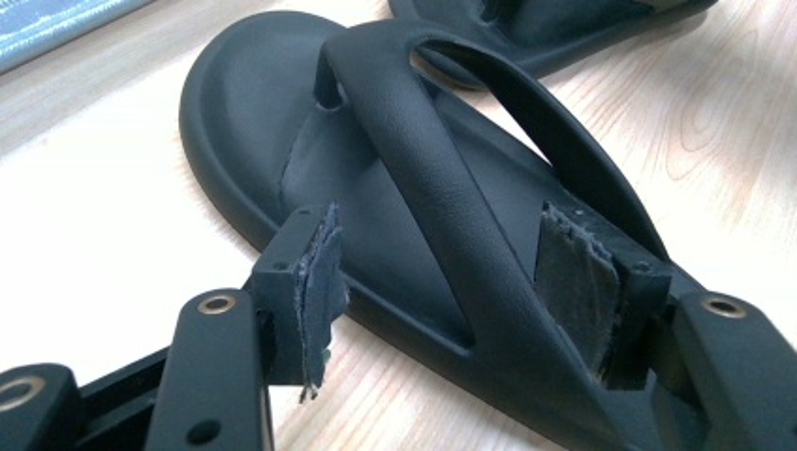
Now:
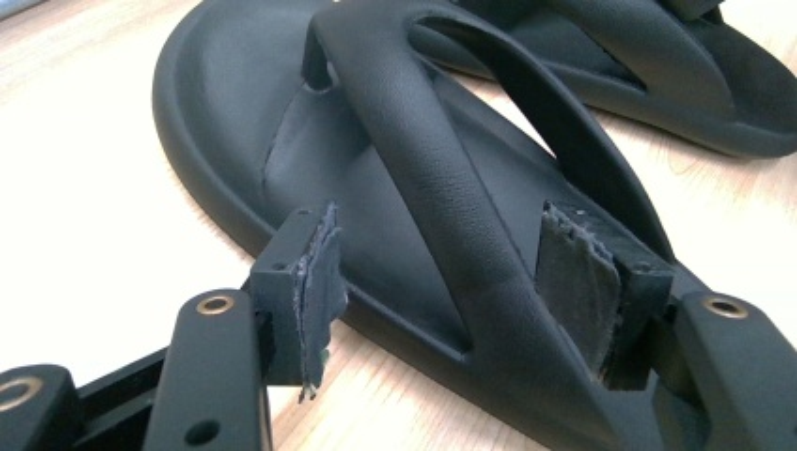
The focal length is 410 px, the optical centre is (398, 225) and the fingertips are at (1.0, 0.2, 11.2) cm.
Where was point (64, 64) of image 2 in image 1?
[100, 90]
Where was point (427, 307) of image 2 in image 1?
[432, 305]
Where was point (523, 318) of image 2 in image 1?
[522, 318]
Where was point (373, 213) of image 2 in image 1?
[381, 220]
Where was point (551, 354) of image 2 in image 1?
[551, 352]
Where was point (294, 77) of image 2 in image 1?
[307, 98]
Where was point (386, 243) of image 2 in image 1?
[391, 246]
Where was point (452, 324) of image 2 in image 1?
[455, 322]
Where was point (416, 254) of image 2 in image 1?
[420, 256]
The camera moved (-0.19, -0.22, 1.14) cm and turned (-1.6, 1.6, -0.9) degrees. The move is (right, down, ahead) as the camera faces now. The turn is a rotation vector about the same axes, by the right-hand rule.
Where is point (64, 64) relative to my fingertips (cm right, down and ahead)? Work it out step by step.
In image 1: (100, 90)
Lens distortion: small
With the camera's turn undone = (100, 90) rotated by (1.6, -1.6, 0.9) degrees = (81, 69)
Disparity in x = 81 − 64 = 17 px
Pixels from centre = 81 − 398 = -317 px
Depth = (focal length × move right − pixels from centre × move ahead) ÷ disparity = (410 × (-0.19) − (-317) × 1.14) ÷ 17 = (-77.9 − (-361.38)) ÷ 17 = 283.48 ÷ 17 = 16.7 cm
Right of the camera ≈ -13.8 cm
Down from the camera ≈ -6.6 cm
From the fingertips = (right, down, depth) − fingertips = (-13.8, -6.6, 16.7) − (1.0, 0.2, 11.2) = (-14.8, -6.8, 5.5) cm
Between the fingers? no
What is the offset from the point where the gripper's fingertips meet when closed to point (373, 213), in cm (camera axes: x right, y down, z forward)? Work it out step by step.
In image 1: (381, 220)
Lens distortion: small
With the camera's turn undone = (381, 220) rotated by (1.6, -1.6, 0.9) degrees = (370, 208)
Disparity in y = 208 − 213 = -5 px, too small to triangulate
Estimated depth ≈ 14.8 cm
Right of the camera = (x − centre x) × depth ÷ focal length = (373 − 398) × 14.8 ÷ 410 = -0.9 cm
Down from the camera = (y − centre y) × depth ÷ focal length = (213 − 225) × 14.8 ÷ 410 = -0.4 cm
From the fingertips = (right, down, depth) − fingertips = (-0.9, -0.4, 14.8) − (1.0, 0.2, 11.2) = (-1.9, -0.6, 3.6) cm
Between the fingers? no
